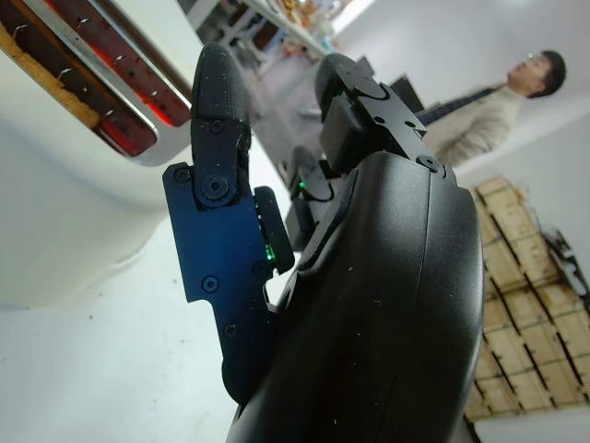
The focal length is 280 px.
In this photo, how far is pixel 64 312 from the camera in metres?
0.203

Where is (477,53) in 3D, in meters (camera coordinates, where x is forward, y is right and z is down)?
(2.489, 1.757, -1.488)

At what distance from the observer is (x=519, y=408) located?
7.763 ft

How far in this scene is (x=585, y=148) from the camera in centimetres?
214.3

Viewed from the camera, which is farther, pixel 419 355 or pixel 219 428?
pixel 219 428

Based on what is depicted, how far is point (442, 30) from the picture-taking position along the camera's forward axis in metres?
2.597

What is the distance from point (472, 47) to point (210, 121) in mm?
3349

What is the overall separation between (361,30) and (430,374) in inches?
143.50

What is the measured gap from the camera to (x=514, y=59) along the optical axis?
2362 mm

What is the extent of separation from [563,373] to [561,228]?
118.3cm

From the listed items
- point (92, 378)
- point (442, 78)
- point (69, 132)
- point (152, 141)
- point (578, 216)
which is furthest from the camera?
point (442, 78)

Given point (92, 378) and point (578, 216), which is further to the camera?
point (578, 216)

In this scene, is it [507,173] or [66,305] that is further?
[507,173]

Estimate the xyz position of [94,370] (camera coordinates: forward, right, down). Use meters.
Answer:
(0.203, -0.141, 0.114)

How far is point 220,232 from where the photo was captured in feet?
0.239

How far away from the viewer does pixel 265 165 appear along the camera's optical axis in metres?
0.571

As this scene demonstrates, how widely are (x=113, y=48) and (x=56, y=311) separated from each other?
184 millimetres

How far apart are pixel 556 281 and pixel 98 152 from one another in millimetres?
3112

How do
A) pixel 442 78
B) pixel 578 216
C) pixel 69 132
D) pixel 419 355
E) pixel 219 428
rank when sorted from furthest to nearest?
pixel 442 78 > pixel 578 216 > pixel 219 428 > pixel 69 132 > pixel 419 355

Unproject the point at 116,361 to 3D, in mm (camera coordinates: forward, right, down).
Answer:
(217, -132, 114)

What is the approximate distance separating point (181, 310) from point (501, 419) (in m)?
3.471

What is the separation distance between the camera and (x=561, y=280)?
2156 mm

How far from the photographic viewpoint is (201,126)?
0.253ft
